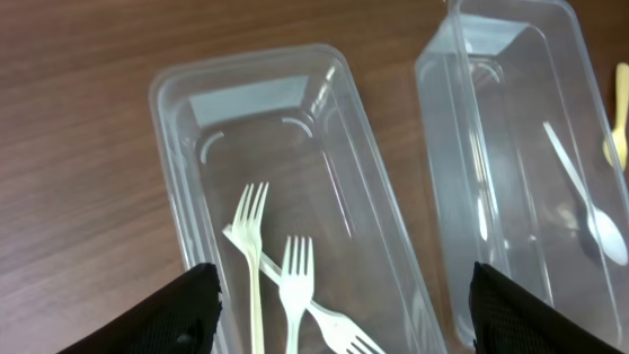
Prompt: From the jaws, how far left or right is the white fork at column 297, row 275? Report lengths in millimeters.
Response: left 42

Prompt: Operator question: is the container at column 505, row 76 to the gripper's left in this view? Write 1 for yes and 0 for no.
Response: 0

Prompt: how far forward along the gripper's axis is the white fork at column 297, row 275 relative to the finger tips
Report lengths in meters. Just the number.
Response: 0.161

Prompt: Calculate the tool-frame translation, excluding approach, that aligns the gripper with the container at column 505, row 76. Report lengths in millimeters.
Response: right 181, down 33

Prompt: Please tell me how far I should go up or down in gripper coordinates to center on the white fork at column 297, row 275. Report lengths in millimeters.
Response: down 157

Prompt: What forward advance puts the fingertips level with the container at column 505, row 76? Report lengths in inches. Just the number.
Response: 13.5

